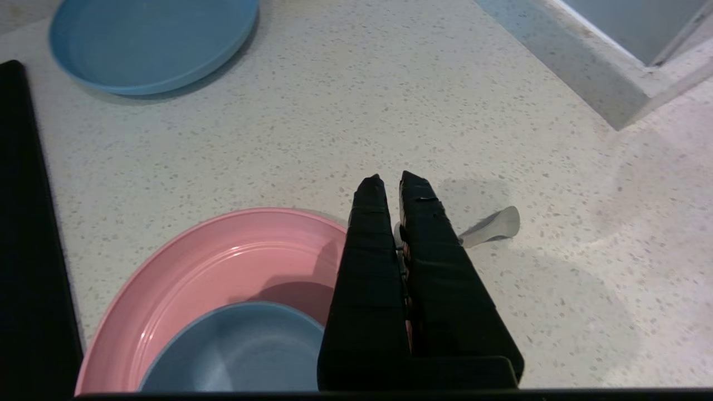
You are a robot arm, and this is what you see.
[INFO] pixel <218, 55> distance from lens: 32 centimetres
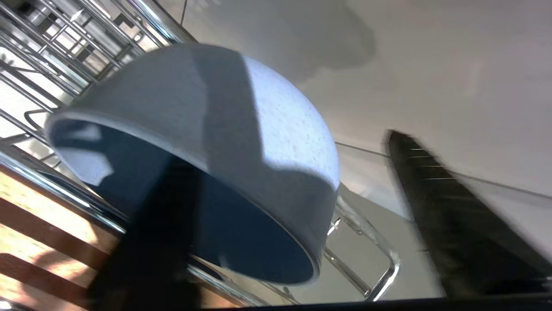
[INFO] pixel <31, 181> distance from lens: 11 centimetres
